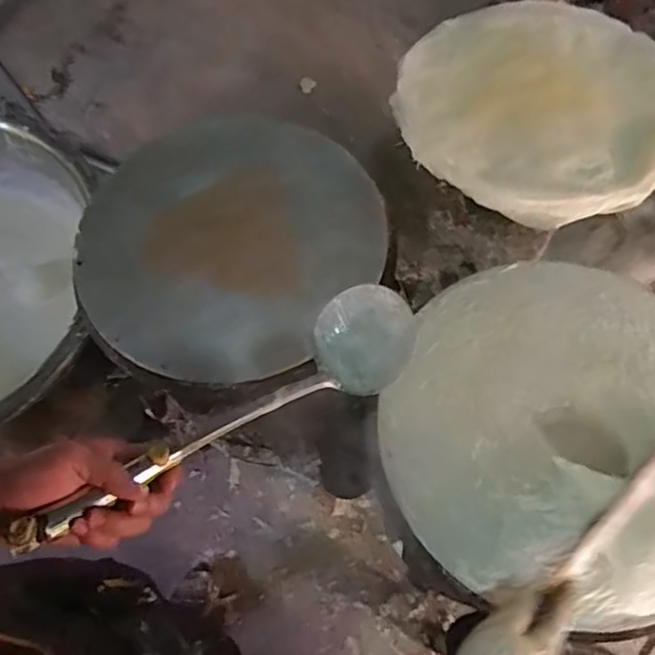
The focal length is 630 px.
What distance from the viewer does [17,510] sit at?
417 millimetres

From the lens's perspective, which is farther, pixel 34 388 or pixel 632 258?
pixel 632 258

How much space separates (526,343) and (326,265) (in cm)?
25.8

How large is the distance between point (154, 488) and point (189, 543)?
109.1 cm

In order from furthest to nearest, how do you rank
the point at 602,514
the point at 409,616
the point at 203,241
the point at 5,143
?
the point at 409,616, the point at 5,143, the point at 203,241, the point at 602,514

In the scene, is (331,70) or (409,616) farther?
(331,70)

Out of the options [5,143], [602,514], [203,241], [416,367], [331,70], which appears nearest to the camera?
[602,514]

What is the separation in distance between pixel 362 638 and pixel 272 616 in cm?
20.2

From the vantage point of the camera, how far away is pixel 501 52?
0.928m

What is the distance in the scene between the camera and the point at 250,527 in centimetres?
147.5

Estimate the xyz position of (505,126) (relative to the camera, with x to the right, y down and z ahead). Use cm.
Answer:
(24.4, -27.6, 87.0)

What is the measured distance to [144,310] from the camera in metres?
0.774

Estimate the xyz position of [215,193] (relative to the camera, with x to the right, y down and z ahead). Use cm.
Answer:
(-15.3, -18.3, 86.6)

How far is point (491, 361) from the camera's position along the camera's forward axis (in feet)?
2.325

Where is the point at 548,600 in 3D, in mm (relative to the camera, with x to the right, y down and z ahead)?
(197, 243, 565)

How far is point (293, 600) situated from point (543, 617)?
964 millimetres

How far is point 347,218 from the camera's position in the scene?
0.835 meters

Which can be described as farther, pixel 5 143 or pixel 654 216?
pixel 654 216

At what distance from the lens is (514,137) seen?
862 millimetres

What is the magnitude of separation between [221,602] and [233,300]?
91.0 centimetres

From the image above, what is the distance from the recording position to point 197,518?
1488 mm

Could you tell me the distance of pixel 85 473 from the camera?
0.421m

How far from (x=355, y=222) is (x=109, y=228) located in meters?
0.320
